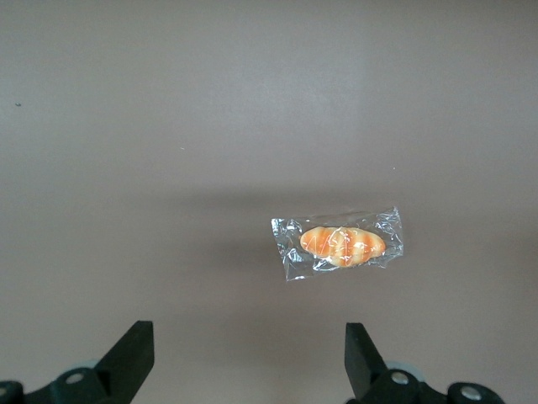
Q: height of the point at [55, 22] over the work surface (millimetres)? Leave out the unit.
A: 0
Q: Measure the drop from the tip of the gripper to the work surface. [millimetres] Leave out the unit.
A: 370
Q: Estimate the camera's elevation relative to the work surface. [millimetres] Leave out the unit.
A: 519
